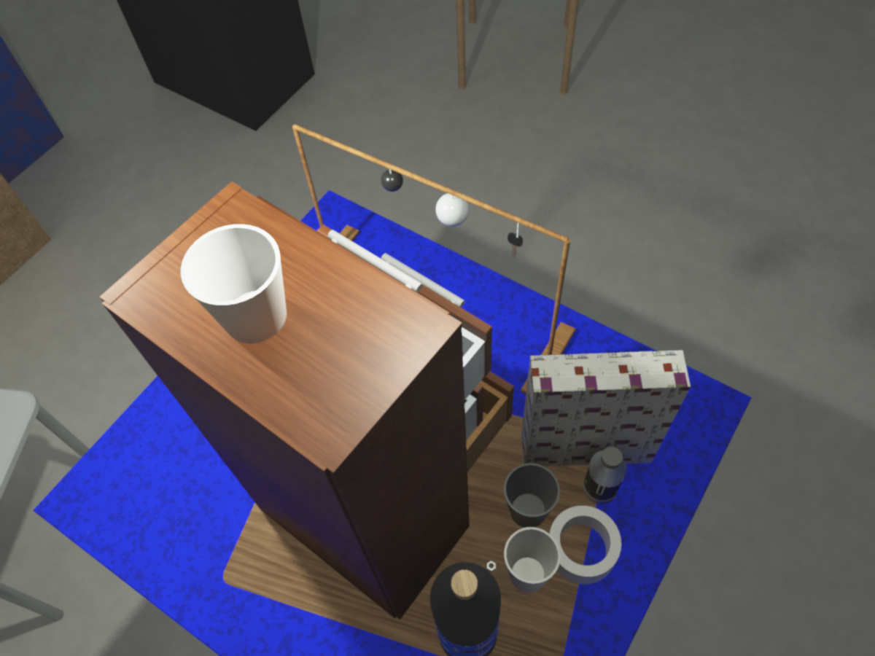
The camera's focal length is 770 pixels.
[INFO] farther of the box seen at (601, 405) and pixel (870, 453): pixel (870, 453)
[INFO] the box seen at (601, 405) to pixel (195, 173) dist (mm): 2088
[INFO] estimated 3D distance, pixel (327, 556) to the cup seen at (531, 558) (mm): 316
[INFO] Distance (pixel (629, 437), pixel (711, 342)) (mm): 1223
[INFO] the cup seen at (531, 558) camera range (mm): 1192
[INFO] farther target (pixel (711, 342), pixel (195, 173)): pixel (195, 173)
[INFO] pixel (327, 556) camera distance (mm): 1123
